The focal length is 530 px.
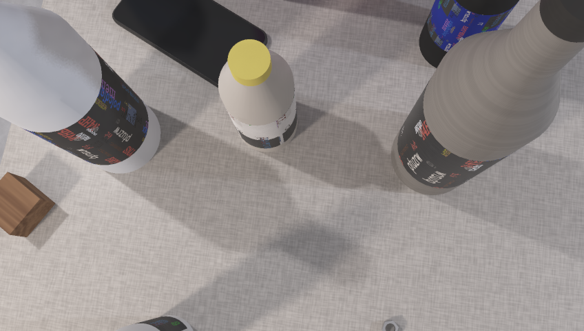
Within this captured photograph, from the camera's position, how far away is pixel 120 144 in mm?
444

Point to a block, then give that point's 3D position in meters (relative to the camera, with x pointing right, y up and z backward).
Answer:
(21, 205), at (-0.245, -0.037, -0.482)

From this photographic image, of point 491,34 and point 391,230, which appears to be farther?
point 391,230

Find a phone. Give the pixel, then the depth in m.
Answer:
[188, 31], 0.535 m

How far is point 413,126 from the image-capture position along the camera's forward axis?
0.398 m

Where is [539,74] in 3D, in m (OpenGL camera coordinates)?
(0.123, 0.045, -0.263)

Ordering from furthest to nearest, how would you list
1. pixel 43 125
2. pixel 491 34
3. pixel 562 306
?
pixel 562 306 → pixel 43 125 → pixel 491 34

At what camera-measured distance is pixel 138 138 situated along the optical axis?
467 millimetres

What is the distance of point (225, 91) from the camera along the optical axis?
40.5 centimetres

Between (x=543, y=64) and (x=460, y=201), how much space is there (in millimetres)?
262

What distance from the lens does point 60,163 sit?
52.0 cm

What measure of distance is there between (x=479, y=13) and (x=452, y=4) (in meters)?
0.024

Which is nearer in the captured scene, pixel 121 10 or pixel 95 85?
pixel 95 85

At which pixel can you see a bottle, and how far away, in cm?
(488, 98), 29.2 cm

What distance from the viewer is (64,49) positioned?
33.0cm

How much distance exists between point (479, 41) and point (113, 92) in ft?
0.852

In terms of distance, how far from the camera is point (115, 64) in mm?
539

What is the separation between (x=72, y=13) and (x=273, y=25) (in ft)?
0.689

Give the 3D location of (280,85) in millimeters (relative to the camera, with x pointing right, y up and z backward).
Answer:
(-9, 60, -399)

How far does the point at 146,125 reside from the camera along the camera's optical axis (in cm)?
47.7
